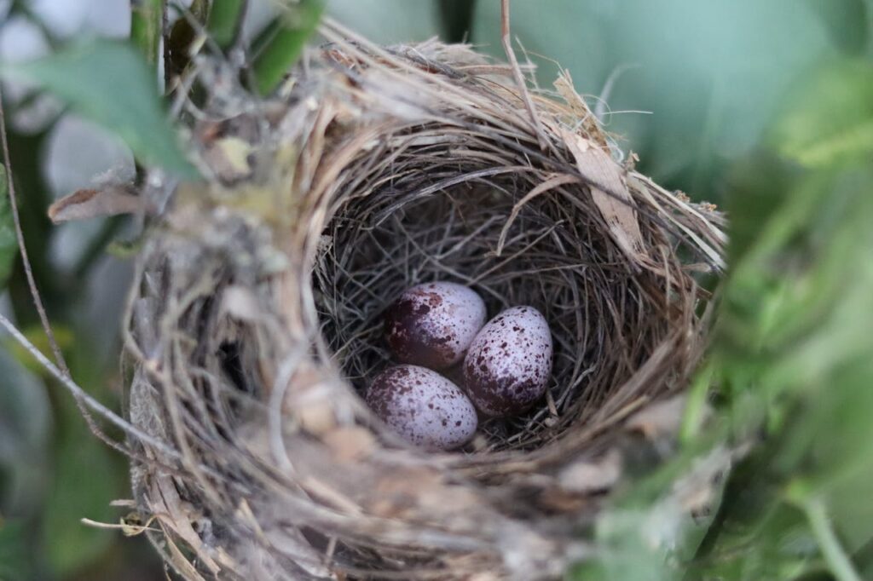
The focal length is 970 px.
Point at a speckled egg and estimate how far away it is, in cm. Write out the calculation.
Pixel: (423, 406)
Edge pixels: (372, 382), (474, 433)
Apparent size = √((474 − 372)² + (433 − 382)²) = 114 px
Physical size ≈ 1.8 cm
Depth = focal length × physical size ÷ apparent size = 970 × 1.8 ÷ 114 = 15.3 cm
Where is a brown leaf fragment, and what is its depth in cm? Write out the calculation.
Pixel: (609, 192)
Edge pixels: (562, 129), (644, 261)
Apparent size = √((644 − 562)² + (261 − 129)²) = 155 px
Physical size ≈ 2.3 cm
Depth = focal length × physical size ÷ apparent size = 970 × 2.3 ÷ 155 = 14.4 cm
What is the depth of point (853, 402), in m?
0.09
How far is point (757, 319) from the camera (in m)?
0.10
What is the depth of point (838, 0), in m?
0.14
